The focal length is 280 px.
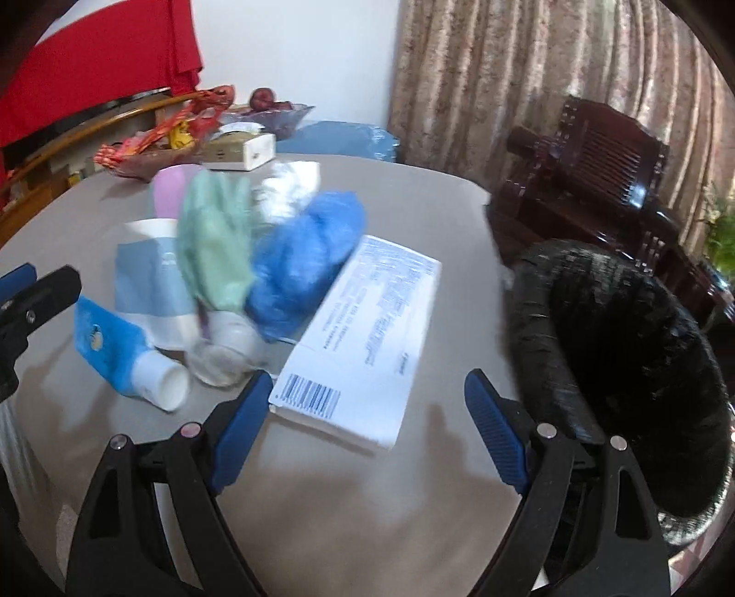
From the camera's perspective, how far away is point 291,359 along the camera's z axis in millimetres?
115

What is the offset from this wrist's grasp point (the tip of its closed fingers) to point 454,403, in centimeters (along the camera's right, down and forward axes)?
(4.5, 1.9, 1.1)

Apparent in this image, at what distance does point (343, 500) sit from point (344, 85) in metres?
2.41

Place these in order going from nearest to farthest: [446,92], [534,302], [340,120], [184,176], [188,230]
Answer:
[188,230] → [534,302] → [184,176] → [446,92] → [340,120]

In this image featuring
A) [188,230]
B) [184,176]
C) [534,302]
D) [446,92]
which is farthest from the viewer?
[446,92]

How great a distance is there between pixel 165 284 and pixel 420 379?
0.15 m

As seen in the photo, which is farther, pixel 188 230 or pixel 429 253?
pixel 429 253

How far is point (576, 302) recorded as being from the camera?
271 millimetres

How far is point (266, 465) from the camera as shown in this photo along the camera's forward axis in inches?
4.24

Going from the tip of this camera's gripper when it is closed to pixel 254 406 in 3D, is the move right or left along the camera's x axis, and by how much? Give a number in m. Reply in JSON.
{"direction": "left", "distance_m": 0.042}

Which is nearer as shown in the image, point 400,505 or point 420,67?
point 400,505

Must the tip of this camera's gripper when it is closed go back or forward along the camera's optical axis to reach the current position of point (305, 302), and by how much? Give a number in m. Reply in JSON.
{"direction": "forward", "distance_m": 0.033}

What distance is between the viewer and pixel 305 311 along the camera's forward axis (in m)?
0.17

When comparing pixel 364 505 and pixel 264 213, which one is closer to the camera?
pixel 364 505

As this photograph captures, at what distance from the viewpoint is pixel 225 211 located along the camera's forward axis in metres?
0.15

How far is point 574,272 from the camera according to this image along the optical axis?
250 mm

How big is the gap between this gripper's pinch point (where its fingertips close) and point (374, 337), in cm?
2.0

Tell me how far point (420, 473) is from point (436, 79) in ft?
7.72

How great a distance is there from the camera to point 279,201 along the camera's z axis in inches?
6.65

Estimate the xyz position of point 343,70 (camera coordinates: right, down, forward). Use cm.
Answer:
(-19.7, -177.2, 161.8)

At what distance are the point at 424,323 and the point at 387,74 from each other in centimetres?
265.4

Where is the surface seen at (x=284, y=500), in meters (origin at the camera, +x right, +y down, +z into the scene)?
(-0.037, 0.087, 0.096)

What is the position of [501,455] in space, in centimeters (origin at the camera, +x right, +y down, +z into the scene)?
(4.2, 4.9, 7.3)

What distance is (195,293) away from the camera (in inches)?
5.22

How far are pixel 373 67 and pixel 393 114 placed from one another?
0.49 m

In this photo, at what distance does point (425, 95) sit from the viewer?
1.73m

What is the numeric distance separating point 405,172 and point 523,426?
1.458ft
